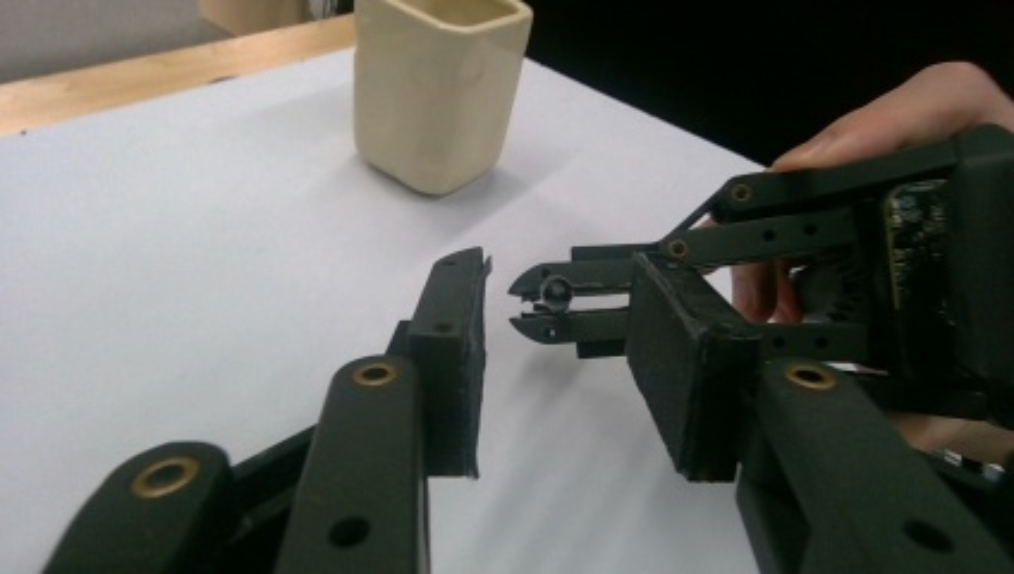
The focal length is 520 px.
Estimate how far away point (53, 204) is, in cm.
26.6
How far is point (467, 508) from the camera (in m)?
0.20
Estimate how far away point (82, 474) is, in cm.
18.1
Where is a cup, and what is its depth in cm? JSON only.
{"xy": [438, 46], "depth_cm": 26.5}
